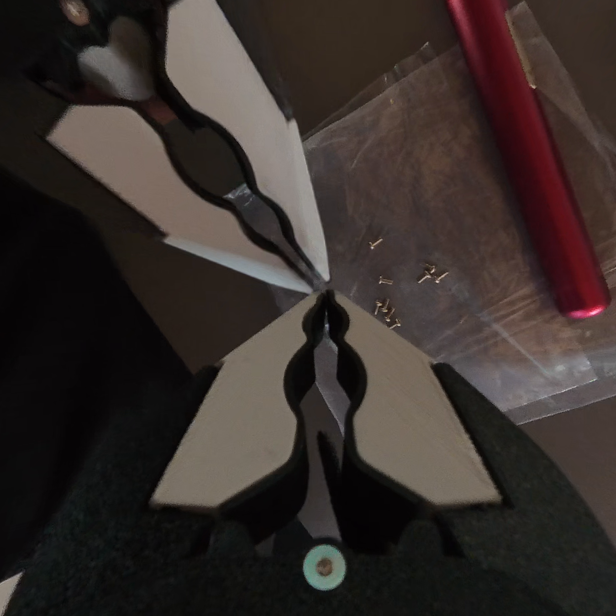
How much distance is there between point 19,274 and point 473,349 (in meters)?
0.253

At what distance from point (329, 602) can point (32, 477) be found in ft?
0.748

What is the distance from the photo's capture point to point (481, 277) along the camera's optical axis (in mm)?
177

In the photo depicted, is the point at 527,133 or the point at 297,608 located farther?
the point at 527,133

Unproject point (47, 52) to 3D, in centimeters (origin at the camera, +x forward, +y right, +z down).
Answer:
(10.8, -6.9, -6.8)

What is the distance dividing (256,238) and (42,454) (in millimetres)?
178

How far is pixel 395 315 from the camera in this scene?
19.5 cm

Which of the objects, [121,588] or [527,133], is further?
[527,133]

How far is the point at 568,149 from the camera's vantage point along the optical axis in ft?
0.512

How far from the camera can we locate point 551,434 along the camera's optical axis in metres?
0.175

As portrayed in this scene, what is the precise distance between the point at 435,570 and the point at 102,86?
166mm

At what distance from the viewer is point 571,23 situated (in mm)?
151

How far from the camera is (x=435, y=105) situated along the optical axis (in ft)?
0.570

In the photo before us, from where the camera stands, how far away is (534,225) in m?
0.155

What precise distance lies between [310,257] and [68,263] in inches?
6.88

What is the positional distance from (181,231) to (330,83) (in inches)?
4.58

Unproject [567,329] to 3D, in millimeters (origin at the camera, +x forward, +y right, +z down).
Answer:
(166, 124, 11)

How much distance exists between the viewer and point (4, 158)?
11.6cm

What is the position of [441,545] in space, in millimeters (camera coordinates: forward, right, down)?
(54, 21, 37)

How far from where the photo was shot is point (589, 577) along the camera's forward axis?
48 mm
